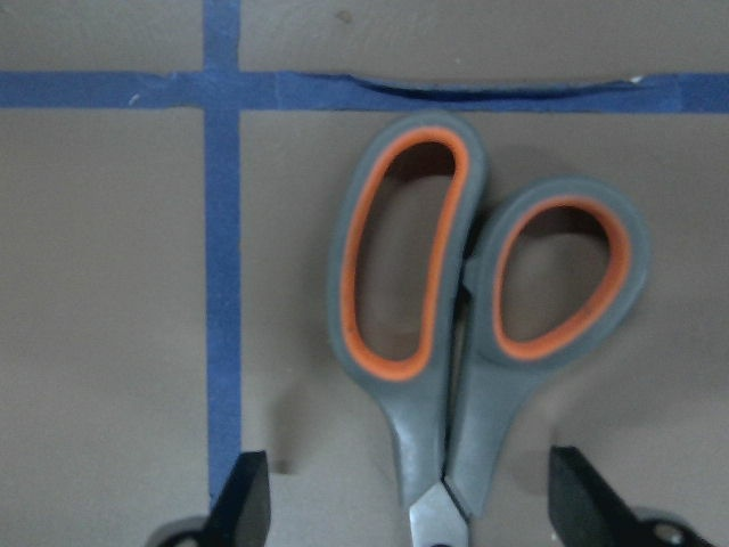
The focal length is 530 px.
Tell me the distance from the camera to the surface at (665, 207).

14 cm

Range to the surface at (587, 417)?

14 cm

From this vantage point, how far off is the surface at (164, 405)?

15 cm

